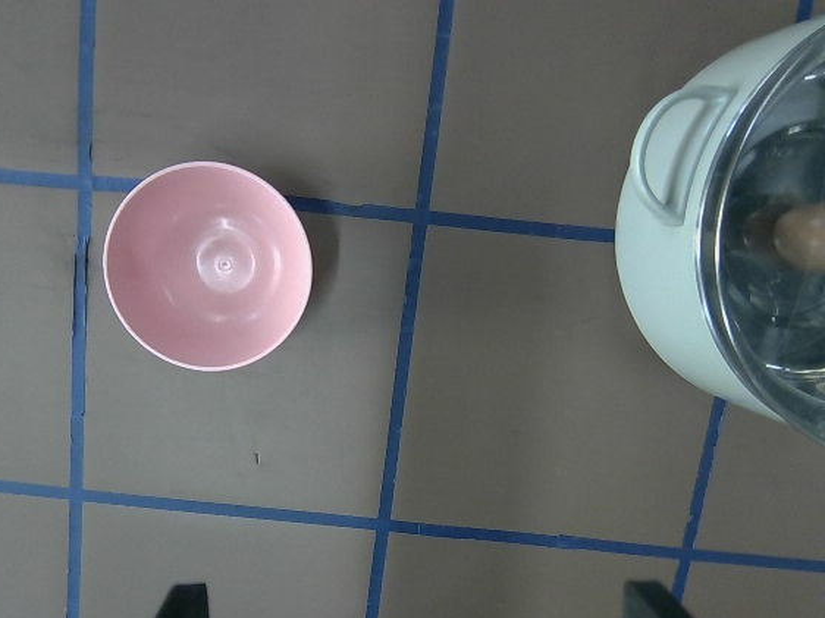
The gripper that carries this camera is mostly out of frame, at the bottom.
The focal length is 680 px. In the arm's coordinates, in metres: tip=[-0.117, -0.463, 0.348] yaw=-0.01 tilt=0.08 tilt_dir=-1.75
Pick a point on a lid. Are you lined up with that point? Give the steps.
Lid: at (761, 257)
Going straight down, the gripper lands at: (382, 346)
Gap right in the image ≈ 0.243 m
Gap up in the image ≈ 0.065 m
Image right, in the arm's axes = (cos(yaw), sin(yaw)) = (cos(-0.01), sin(-0.01)) = (1.000, -0.010)
Image up, in the arm's axes = (-sin(yaw), cos(yaw)) = (0.010, 1.000)
Move = gap right · image right + gap up · image up = 0.243 · (1.000, -0.010) + 0.065 · (0.010, 1.000) = (0.244, 0.063) m
Target = tip + move = (-0.117, -0.463) + (0.244, 0.063) = (0.127, -0.400) m
Distance to move = √(0.244² + 0.063²) = 0.252 m
Lined up (within 0.02 m)? 0.252 ≥ 0.02, so no
